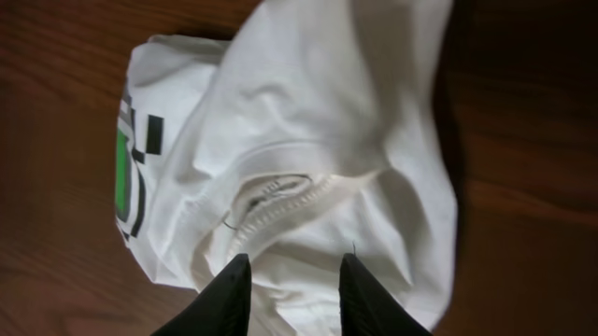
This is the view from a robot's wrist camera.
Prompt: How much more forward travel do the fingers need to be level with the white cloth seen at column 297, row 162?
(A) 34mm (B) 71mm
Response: (B)

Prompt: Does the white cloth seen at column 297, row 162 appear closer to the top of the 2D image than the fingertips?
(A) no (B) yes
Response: (B)

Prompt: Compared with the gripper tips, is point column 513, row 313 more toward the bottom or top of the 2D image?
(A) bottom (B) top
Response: (A)

